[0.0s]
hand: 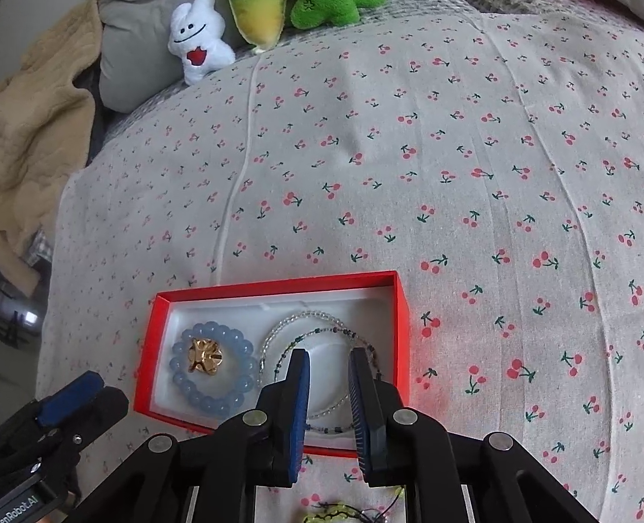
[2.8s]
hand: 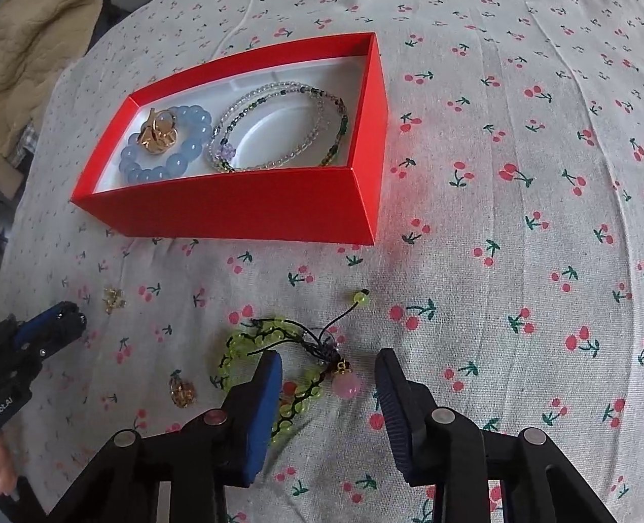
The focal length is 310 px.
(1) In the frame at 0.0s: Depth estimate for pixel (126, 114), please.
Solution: approx. 26.8 in
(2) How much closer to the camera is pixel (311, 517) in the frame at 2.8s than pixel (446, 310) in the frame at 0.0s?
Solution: 3.5 in
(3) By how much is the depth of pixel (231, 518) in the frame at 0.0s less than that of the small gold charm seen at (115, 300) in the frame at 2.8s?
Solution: 5.3 in
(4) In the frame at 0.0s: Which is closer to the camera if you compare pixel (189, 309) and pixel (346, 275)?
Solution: pixel (346, 275)
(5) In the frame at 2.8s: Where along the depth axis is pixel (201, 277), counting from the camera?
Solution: approx. 6.4 in
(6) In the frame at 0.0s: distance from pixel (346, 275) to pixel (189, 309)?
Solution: approx. 4.9 in
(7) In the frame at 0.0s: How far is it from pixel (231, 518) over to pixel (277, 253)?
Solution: approx. 8.5 in
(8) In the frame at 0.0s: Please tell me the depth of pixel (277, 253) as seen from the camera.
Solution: approx. 9.9 in
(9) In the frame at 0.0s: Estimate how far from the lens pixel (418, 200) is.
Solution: approx. 8.5 in
